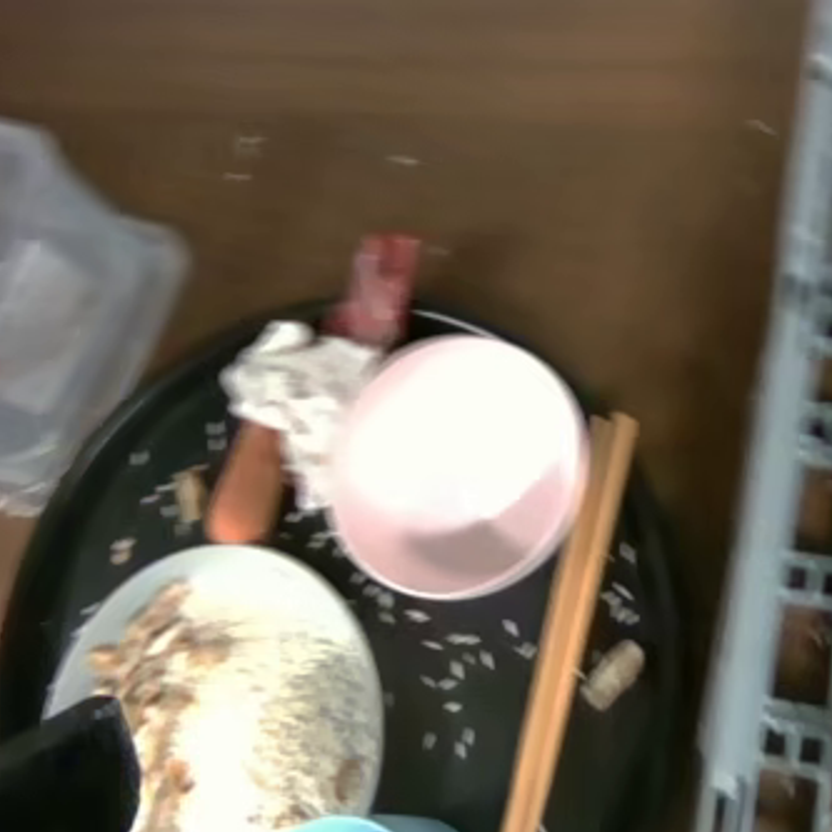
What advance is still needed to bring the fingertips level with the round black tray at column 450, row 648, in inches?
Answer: 9.4 inches
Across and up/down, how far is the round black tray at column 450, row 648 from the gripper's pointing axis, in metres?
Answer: left 0.031 metres / down 0.175 metres
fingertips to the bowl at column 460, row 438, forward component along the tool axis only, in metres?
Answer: 0.299 metres
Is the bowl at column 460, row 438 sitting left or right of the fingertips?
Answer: left
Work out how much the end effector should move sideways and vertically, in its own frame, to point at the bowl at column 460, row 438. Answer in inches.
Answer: left 1.1 inches / down 3.7 inches
